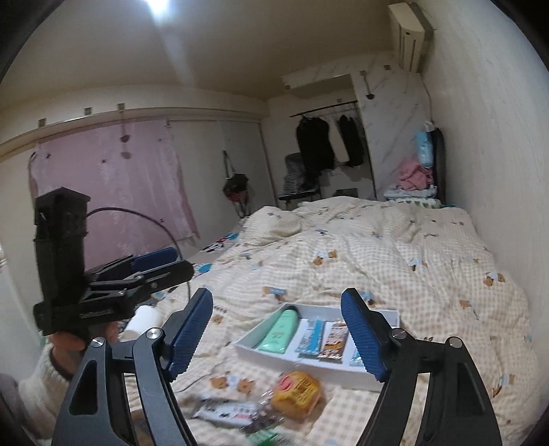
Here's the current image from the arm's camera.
- How much distance lies between the white shallow box located at (311, 365) and the spot at (320, 269), point to point? It may not be in the frame, in which case answer "absent".
- About 38 centimeters
- For the log: distance between the green tube located at (280, 331) and the spot at (190, 171)? It may not be in the frame, in which case answer "absent".
- About 196 centimeters
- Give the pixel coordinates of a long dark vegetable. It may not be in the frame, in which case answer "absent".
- absent
- Point to the wrapped bun, then give the depth in centimetres. It may not be in the frame, in which case answer "absent".
- (297, 393), 20 centimeters
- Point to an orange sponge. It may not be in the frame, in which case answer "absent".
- absent
